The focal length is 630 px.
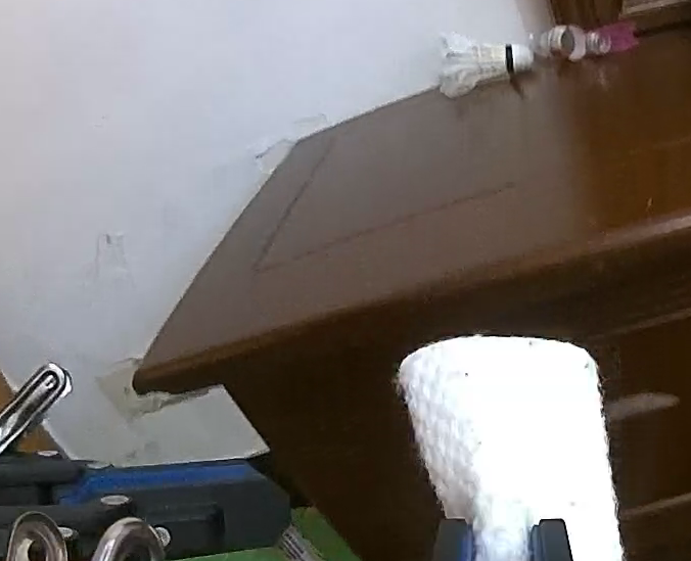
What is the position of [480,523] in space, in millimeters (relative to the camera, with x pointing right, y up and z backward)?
(25, -47, -114)

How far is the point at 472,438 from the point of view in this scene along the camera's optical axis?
0.125 metres

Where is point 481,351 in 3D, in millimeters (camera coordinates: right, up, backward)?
(31, -16, -142)

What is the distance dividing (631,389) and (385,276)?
0.149 meters

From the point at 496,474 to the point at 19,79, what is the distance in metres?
0.774

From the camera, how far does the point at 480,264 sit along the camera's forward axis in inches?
10.06

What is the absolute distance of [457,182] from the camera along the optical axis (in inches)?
13.74

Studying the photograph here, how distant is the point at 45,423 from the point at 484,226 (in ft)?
3.070

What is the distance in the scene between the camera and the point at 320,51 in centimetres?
61.6

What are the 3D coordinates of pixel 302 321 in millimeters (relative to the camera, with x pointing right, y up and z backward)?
(-20, -18, -285)

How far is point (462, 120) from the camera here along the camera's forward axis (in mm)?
461

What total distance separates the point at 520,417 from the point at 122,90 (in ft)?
2.191

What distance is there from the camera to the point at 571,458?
0.123 m

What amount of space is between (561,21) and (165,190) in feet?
1.535

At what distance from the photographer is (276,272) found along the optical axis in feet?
1.154

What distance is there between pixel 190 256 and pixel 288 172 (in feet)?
0.872

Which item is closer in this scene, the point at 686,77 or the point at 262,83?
the point at 686,77

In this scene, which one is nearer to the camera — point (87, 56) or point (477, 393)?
point (477, 393)

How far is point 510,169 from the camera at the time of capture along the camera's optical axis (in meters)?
0.334

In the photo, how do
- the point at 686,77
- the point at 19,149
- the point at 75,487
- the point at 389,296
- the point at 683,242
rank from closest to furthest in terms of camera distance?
the point at 75,487 → the point at 683,242 → the point at 389,296 → the point at 686,77 → the point at 19,149

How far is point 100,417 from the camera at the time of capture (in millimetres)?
937

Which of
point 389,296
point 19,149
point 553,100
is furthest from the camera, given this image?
point 19,149

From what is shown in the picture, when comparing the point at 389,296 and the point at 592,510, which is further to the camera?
the point at 389,296
